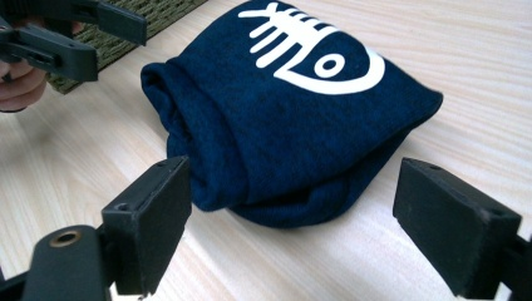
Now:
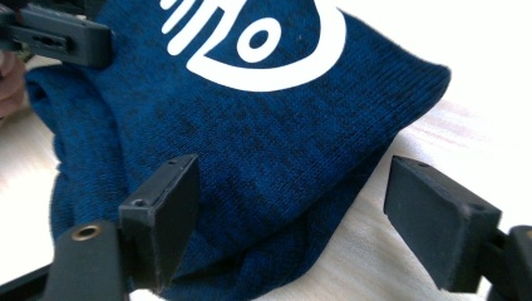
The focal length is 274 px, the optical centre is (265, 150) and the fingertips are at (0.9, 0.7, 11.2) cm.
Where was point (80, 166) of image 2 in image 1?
[201, 125]
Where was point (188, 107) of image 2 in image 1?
[281, 97]
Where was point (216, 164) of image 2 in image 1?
[297, 132]
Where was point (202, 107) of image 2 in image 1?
[290, 98]
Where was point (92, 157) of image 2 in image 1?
[208, 121]
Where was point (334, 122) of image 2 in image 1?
[377, 112]
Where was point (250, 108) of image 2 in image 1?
[322, 102]
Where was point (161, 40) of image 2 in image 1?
[249, 57]
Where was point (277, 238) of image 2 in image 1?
[332, 182]
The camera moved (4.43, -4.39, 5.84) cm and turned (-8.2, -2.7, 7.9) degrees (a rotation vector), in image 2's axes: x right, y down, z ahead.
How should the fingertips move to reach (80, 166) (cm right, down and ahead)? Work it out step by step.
Same point in image 1: (201, 125)
Lens distortion: small
Corrected for the turn = (201, 125) rotated by (8.2, 2.7, -7.9) degrees = (208, 94)
Parallax in x = 208 - 80 = 128 px
Pixels from centre = 208 - 265 = -57 px
Depth = (focal length * move right - pixels from centre * move ahead) / parallax = (274 * 4.43 - (-57) * 5.84) / 128 = (1213.82 - (-332.88)) / 128 = 1546.7 / 128 = 12.1 cm
Right of the camera = (x - centre x) * depth / focal length = (80 - 265) * 12.1 / 274 = -8.2 cm
Down from the camera = (y - centre y) * depth / focal length = (166 - 150) * 12.1 / 274 = 0.7 cm
From the fingertips = (right, down, depth) - fingertips = (-8.2, 0.7, 12.1) - (0.9, 0.7, 11.2) = (-9.1, 0.0, 0.9) cm
If I closed now, would that point be between the fingertips? no
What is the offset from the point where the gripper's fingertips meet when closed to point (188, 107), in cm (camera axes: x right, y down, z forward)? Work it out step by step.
Same point in image 1: (281, 97)
Lens distortion: small
Corrected for the turn = (281, 97) rotated by (8.2, 2.7, -7.9) degrees = (284, 52)
Parallax in x = 284 - 188 = 96 px
Pixels from centre = 284 - 265 = 19 px
Depth = (focal length * move right - pixels from centre * move ahead) / parallax = (274 * 4.43 - 19 * 5.84) / 96 = (1213.82 - 110.96) / 96 = 1102.86 / 96 = 11.5 cm
Right of the camera = (x - centre x) * depth / focal length = (188 - 265) * 11.5 / 274 = -3.2 cm
Down from the camera = (y - centre y) * depth / focal length = (107 - 150) * 11.5 / 274 = -1.8 cm
From the fingertips = (right, down, depth) - fingertips = (-3.2, -1.8, 11.5) - (0.9, 0.7, 11.2) = (-4.1, -2.5, 0.3) cm
If I closed now, would that point be between the fingertips? no
